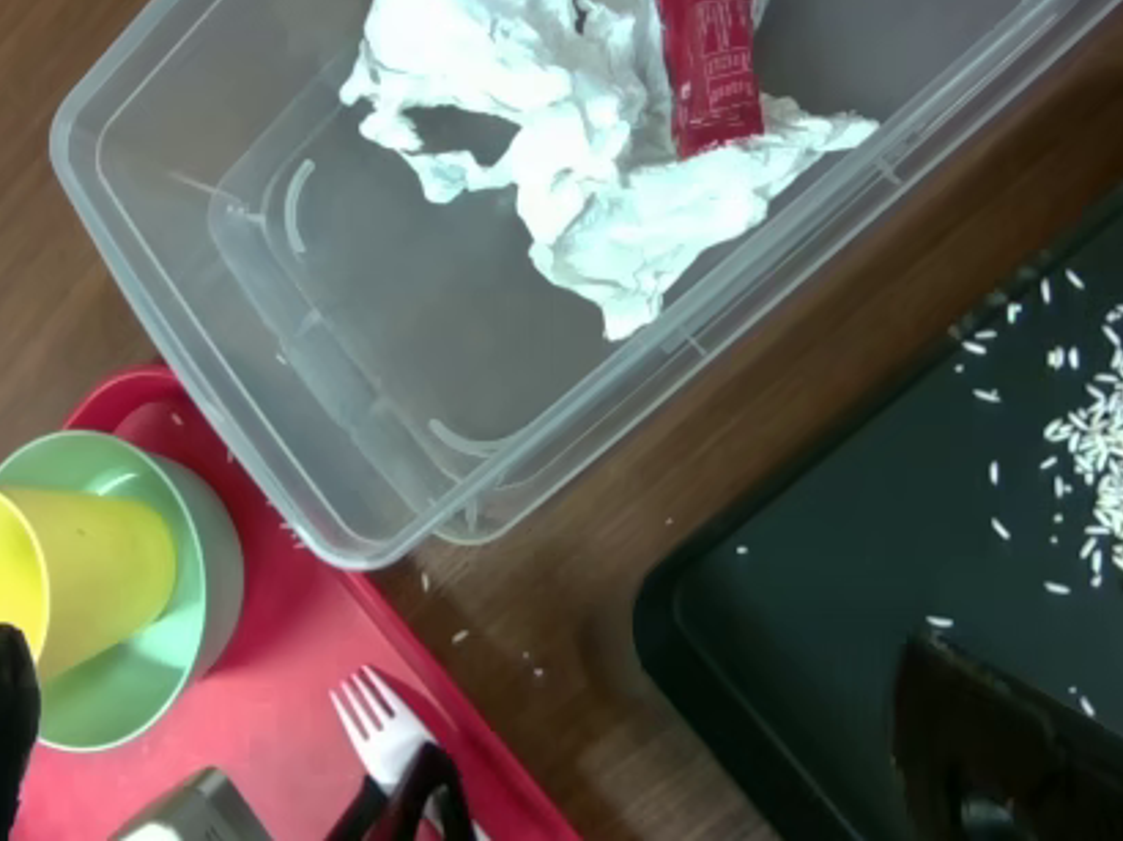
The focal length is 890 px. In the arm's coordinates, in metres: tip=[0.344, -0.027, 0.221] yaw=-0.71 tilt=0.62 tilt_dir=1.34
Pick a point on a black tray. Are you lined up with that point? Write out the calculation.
Black tray: at (787, 604)
Spot straight below the gripper: (670, 517)
Error right in the image ~ 0.038 m
Error up in the image ~ -0.028 m
Image right, in the arm's axes = (cos(yaw), sin(yaw)) = (cos(-0.71), sin(-0.71)) = (0.758, -0.652)
Image up, in the arm's axes = (-sin(yaw), cos(yaw)) = (0.652, 0.758)
Move = error right * image right + error up * image up = 0.038 * (0.758, -0.652) + (-0.028) * (0.652, 0.758) = (0.011, -0.046) m
Goal = tip + move = (0.344, -0.027) + (0.011, -0.046) = (0.355, -0.073) m
Distance to move = sqrt(0.011**2 + (-0.046)**2) = 0.047 m
Lined up (within 0.02 m)? 0.047 >= 0.02, so no
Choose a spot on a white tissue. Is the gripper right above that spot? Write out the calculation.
White tissue: at (477, 47)
Spot straight below the gripper: (670, 517)
Error right in the image ~ -0.052 m
Error up in the image ~ 0.152 m
Image right, in the arm's axes = (cos(yaw), sin(yaw)) = (cos(-0.71), sin(-0.71)) = (0.758, -0.652)
Image up, in the arm's axes = (-sin(yaw), cos(yaw)) = (0.652, 0.758)
Move = error right * image right + error up * image up = -0.052 * (0.758, -0.652) + 0.152 * (0.652, 0.758) = (0.060, 0.149) m
Goal = tip + move = (0.344, -0.027) + (0.060, 0.149) = (0.404, 0.122) m
Distance to move = sqrt(0.060**2 + 0.149**2) = 0.161 m
Lined up (within 0.02 m)? 0.161 >= 0.02, so no
